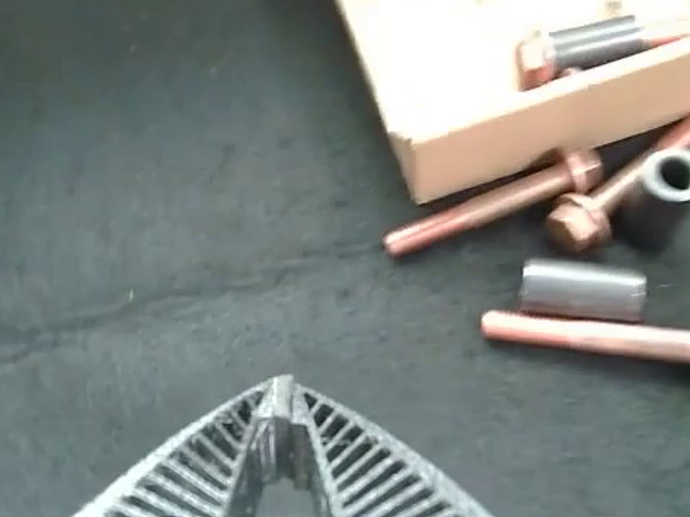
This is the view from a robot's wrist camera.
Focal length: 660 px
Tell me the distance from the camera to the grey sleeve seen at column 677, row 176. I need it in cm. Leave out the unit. 19.8
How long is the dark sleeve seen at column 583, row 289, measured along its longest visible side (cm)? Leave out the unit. 3.6
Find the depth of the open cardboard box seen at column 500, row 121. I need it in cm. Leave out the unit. 20.3
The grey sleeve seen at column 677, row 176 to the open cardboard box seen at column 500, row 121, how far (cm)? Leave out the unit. 5.5
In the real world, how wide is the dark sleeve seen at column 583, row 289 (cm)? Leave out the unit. 1.7
